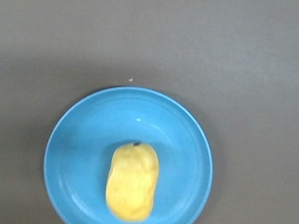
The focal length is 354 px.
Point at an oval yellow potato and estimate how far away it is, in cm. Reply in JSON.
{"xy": [131, 181], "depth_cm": 37.6}
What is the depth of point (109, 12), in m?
0.406
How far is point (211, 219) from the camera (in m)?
0.434
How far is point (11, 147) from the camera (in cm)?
42.8
